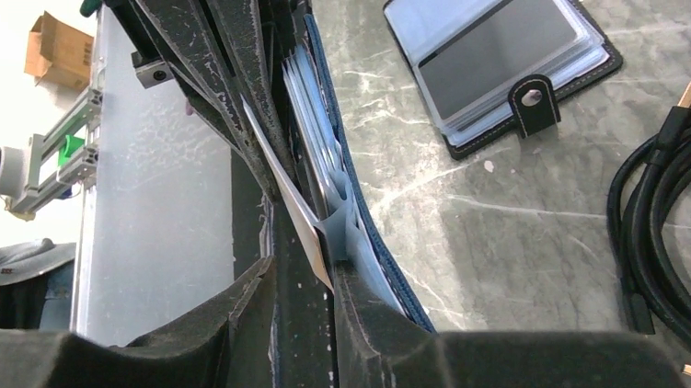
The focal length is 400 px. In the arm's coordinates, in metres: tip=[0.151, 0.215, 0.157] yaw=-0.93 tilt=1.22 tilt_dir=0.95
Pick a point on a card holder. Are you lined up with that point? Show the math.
Card holder: pixel (535, 117)
Where the gripper would land if lowered straight down: (458, 288)
Error right in the picture ≈ 0.063 m
Error up in the picture ≈ 0.091 m
Picture right, in the arm's axes = (cos(yaw), sin(yaw)) = (cos(-0.93), sin(-0.93)) = (0.598, -0.802)
Picture up, in the arm's axes = (-sin(yaw), cos(yaw)) = (0.802, 0.598)
Move = error right × picture right + error up × picture up = 0.063 × (0.598, -0.802) + 0.091 × (0.802, 0.598) = (0.111, 0.004) m
Goal = tip + move = (0.151, 0.215) + (0.111, 0.004) = (0.262, 0.219) m
Length of the move = √(0.111² + 0.004²) = 0.111 m
Lined up (within 0.02 m)? 0.111 ≥ 0.02, so no
